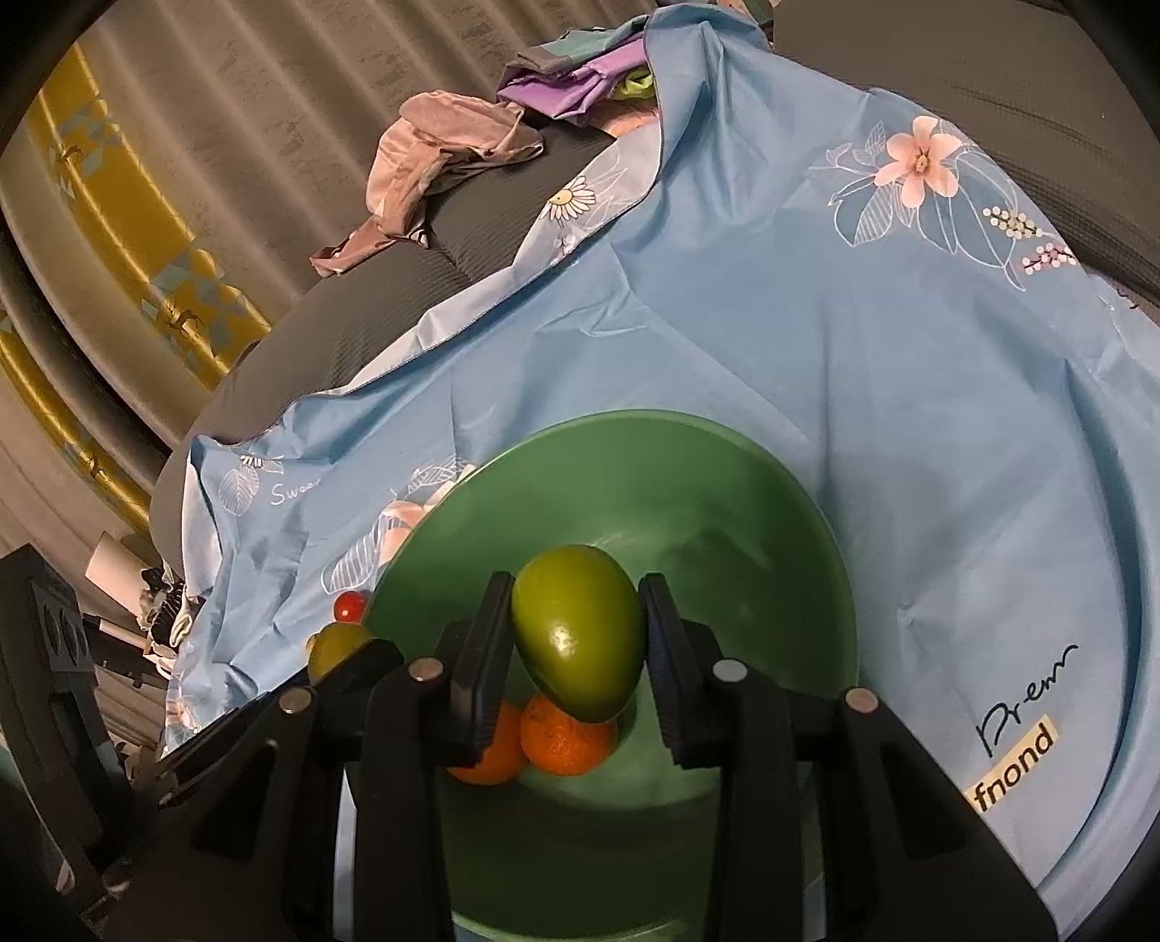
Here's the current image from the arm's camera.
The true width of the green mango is 3.0 centimeters.
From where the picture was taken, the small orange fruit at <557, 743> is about 15.0 centimeters away.
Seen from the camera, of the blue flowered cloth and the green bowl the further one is the blue flowered cloth.
